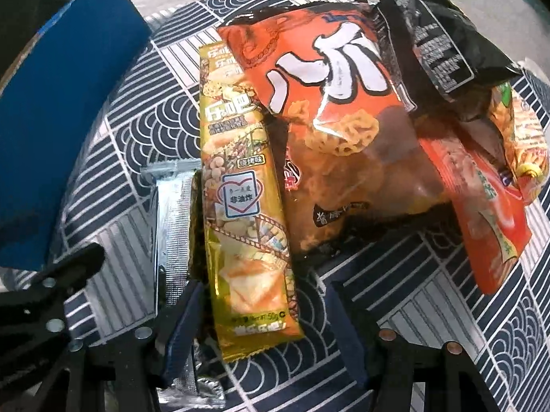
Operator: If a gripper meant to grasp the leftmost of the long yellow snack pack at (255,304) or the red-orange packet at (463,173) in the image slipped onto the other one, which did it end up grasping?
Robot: The red-orange packet
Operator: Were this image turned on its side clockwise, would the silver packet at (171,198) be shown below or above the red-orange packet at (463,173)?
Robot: Above
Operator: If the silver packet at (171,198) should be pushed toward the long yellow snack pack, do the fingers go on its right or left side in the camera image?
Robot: Left
